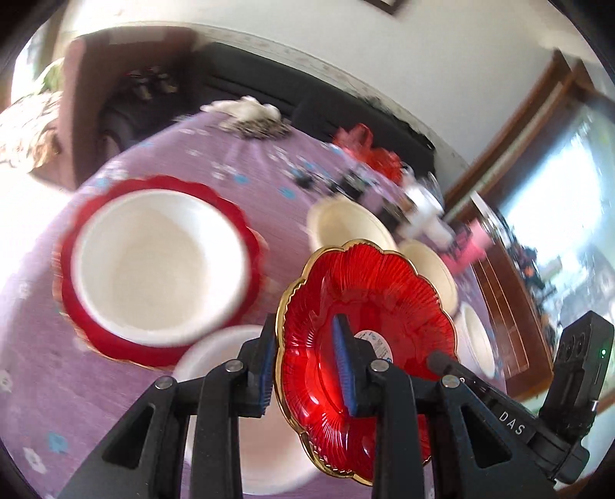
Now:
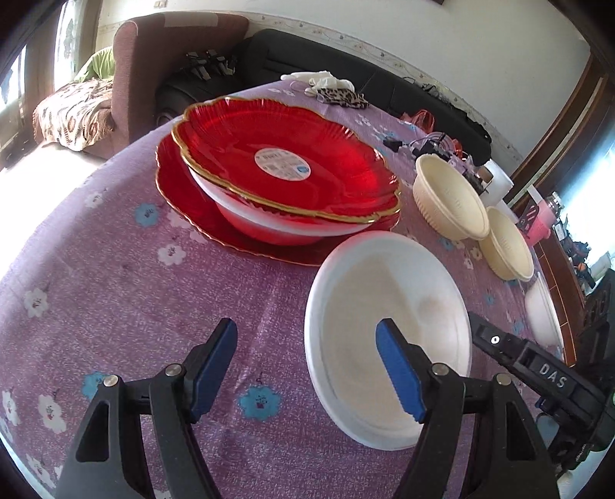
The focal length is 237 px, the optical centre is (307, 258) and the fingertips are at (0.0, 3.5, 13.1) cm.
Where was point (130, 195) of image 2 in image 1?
[49, 286]
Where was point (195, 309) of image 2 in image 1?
[104, 387]
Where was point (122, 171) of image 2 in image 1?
[41, 259]
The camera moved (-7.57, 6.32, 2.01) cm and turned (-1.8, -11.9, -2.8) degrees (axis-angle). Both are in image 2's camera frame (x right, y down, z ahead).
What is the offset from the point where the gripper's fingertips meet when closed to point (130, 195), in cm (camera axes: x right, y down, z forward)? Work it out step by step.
Same point in image 1: (49, 286)
Lens distortion: too large to triangulate
Depth ≈ 15.1 cm
Right of the camera ≈ -14.8 cm
Down from the camera ≈ -5.3 cm
Offset = (right, down, depth) − fingertips = (-14.8, -5.3, 15.1) − (0.0, 3.5, 13.1) = (-14.8, -8.8, 2.0) cm
Would closing now pinch that exact spot? no
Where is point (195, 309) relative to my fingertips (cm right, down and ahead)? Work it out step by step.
Same point in image 1: (104, 387)
Lens distortion: too large to triangulate
Depth ≈ 13.3 cm
Right of the camera ≈ -6.9 cm
Down from the camera ≈ 3.2 cm
Offset = (right, down, depth) − fingertips = (-6.9, 3.2, 13.3) − (0.0, 3.5, 13.1) = (-6.9, -0.3, 0.2) cm
Would closing now pinch that exact spot? no
